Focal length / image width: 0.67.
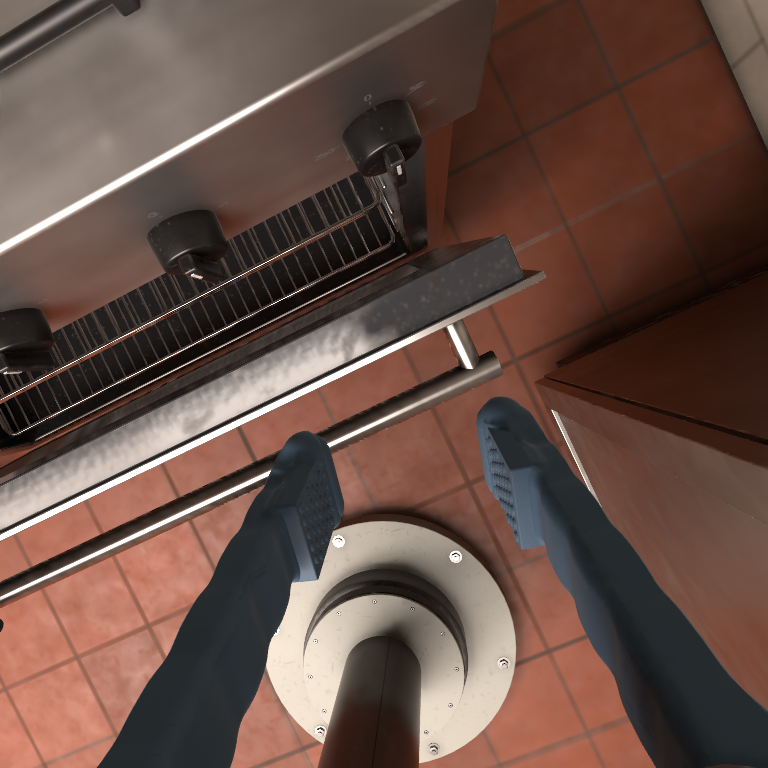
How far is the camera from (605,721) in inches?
44.55

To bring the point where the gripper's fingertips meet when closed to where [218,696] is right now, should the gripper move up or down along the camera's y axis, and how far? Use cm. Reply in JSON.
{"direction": "down", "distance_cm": 3.2}

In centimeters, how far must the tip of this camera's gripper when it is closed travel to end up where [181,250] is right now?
19.3

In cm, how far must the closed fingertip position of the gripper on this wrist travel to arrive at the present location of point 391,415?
24.4

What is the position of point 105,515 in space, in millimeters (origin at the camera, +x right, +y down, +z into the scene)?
(-633, 299, 1197)

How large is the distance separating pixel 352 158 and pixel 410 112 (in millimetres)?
39

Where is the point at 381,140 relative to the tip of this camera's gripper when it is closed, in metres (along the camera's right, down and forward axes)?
(-0.009, -0.153, 0.102)

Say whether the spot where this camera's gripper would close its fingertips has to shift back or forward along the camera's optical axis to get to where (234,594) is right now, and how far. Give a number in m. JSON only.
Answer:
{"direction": "back", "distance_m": 0.062}

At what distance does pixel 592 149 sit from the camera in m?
1.047

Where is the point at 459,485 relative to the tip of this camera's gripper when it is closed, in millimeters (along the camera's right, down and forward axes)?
(153, 190, 946)

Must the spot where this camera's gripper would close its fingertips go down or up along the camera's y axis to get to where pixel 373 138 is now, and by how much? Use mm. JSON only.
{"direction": "up", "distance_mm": 155}

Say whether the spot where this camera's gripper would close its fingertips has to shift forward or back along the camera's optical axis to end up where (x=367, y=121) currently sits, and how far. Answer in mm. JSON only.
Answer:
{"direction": "forward", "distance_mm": 101}

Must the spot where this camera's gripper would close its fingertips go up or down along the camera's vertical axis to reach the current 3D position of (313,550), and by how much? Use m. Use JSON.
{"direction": "down", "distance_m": 0.020}

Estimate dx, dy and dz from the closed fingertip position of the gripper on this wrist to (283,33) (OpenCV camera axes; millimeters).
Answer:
(-51, -177, 53)

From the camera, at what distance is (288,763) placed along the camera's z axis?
3.949 ft

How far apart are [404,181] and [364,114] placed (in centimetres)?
4.6

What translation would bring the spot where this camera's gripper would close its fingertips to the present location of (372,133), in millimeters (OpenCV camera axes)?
(-14, -157, 102)

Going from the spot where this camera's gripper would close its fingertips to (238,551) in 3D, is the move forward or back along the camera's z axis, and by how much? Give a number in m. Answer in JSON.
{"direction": "back", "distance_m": 0.049}

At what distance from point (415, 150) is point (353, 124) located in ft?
0.133

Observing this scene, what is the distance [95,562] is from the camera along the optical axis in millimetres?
455
